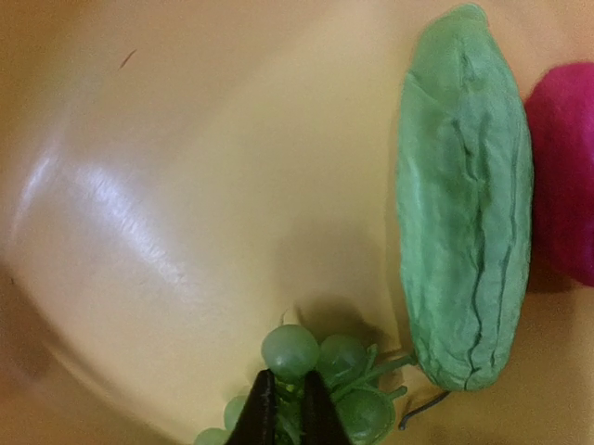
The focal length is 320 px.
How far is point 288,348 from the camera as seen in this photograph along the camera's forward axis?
0.305 feet

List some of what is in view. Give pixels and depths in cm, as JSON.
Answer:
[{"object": "cucumber", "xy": [469, 185], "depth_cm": 6.5}, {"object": "grapes", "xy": [295, 350], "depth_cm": 9.3}]

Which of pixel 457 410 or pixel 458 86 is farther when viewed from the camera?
pixel 457 410

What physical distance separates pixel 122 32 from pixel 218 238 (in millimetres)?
75

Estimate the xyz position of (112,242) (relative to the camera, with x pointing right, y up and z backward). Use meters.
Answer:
(-0.061, -0.007, -0.099)

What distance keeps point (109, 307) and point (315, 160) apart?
9.3 cm

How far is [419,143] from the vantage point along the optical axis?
0.235ft

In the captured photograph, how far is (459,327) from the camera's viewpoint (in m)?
0.077

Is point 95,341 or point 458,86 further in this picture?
point 95,341

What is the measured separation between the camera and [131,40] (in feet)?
0.262

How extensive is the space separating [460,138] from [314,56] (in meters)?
0.050

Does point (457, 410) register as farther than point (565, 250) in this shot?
Yes

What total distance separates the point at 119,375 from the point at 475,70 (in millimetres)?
169

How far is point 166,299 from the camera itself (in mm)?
107

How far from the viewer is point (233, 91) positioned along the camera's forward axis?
8.8 cm

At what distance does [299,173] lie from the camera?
0.097 m

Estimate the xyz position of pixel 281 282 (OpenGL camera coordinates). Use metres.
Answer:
(-0.002, -0.020, -0.108)

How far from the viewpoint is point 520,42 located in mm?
85
